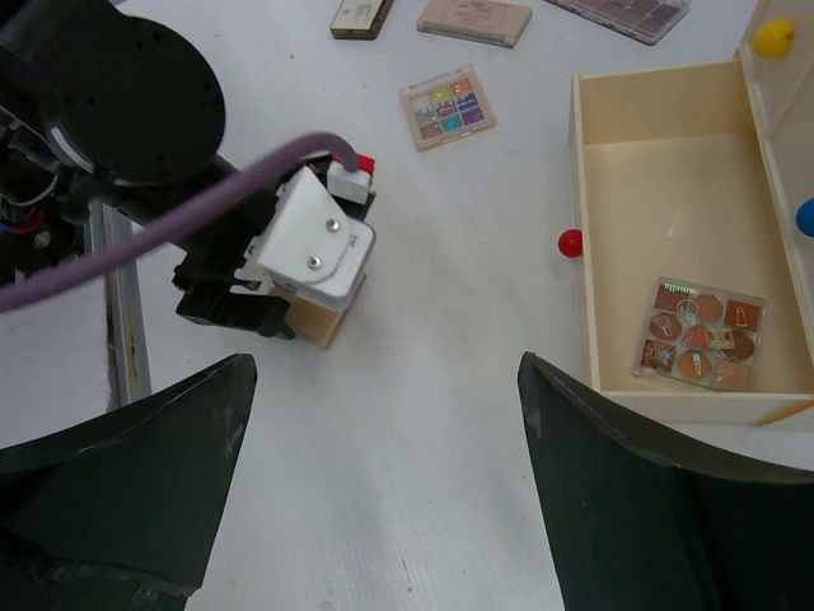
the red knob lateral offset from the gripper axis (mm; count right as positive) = 112
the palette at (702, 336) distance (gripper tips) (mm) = 261
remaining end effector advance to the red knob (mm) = 163
